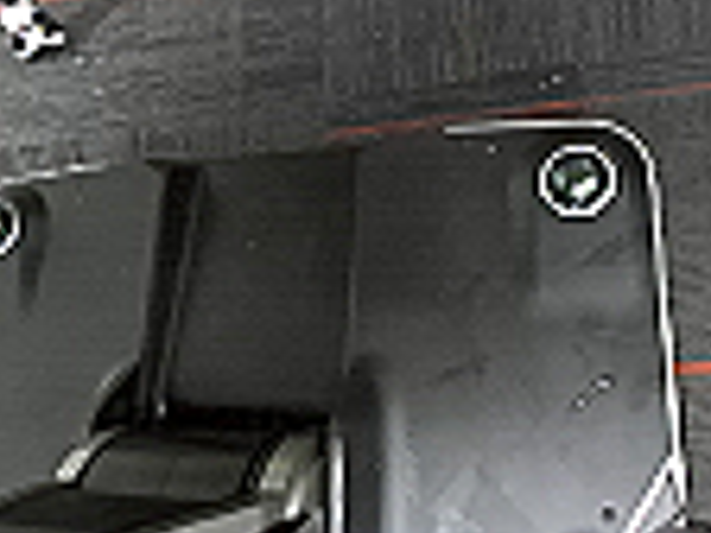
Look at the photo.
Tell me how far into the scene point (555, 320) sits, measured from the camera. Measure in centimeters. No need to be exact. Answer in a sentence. Point (555, 320) is at a depth of 39 centimeters.
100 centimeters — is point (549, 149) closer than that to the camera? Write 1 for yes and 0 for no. 1
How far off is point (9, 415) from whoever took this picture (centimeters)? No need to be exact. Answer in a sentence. In camera coordinates, point (9, 415) has a depth of 52 centimeters.
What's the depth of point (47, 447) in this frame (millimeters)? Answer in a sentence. The estimated depth of point (47, 447) from the camera is 502 millimeters.
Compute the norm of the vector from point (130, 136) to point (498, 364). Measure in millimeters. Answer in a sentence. From point (130, 136) to point (498, 364) it is 696 millimeters.
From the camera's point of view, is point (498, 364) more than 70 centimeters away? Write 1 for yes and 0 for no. 0
